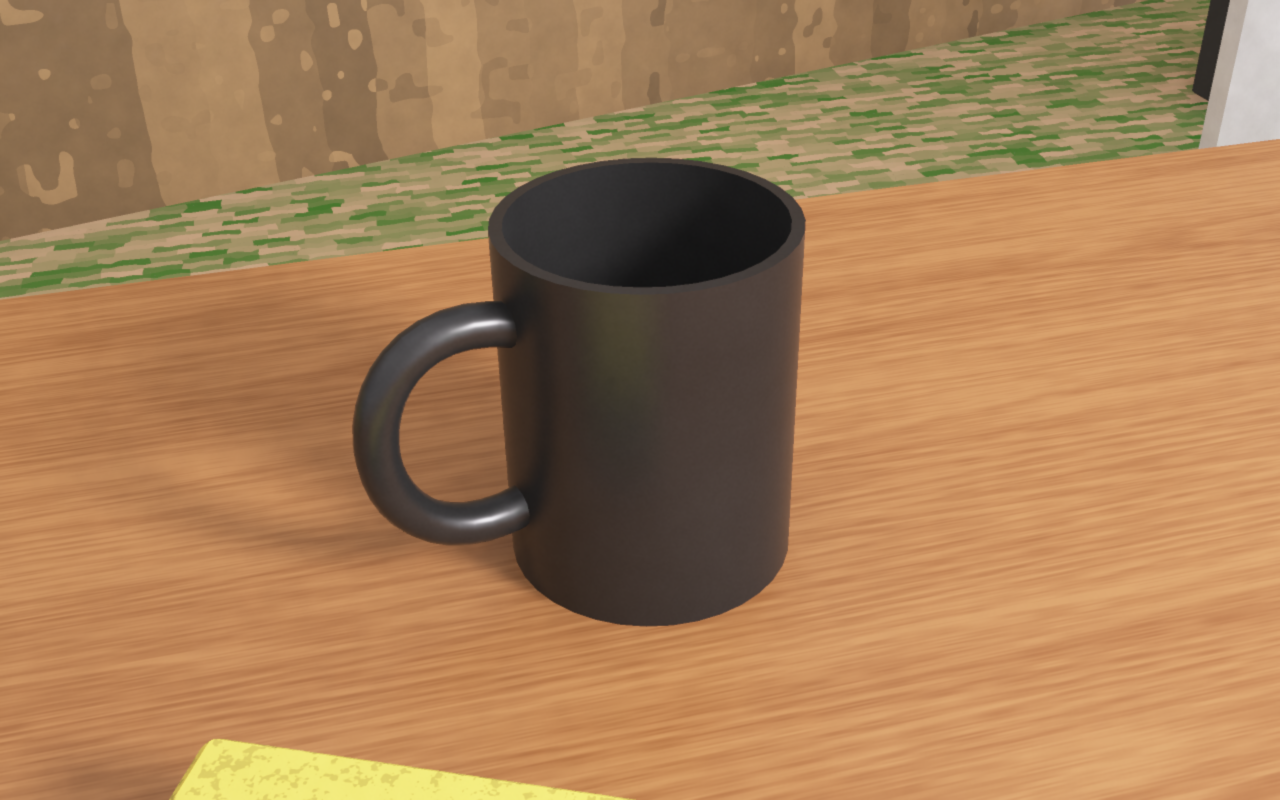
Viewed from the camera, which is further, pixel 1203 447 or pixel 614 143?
pixel 614 143

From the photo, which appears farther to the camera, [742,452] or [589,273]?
[589,273]

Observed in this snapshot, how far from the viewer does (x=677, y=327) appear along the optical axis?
281 millimetres

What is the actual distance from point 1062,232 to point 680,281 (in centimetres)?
20.4

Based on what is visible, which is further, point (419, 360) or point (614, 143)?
point (614, 143)

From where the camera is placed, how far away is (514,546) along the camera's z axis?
0.34 meters

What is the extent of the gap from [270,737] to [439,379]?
145mm

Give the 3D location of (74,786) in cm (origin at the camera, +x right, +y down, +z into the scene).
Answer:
(-11.5, 7.9, 28.5)

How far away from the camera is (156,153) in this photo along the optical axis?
2386 mm

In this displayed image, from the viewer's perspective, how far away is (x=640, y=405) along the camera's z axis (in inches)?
11.44

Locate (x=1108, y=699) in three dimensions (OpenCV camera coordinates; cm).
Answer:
(10.1, 6.5, 30.1)

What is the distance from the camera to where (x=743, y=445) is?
11.97 inches

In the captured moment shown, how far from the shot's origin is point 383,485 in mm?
300

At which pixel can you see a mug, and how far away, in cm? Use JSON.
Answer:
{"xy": [622, 389], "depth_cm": 28.9}

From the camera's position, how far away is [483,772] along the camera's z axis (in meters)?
0.29

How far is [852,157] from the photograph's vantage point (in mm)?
2576

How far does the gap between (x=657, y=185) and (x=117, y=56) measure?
218.6 centimetres

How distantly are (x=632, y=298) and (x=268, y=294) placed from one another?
223mm
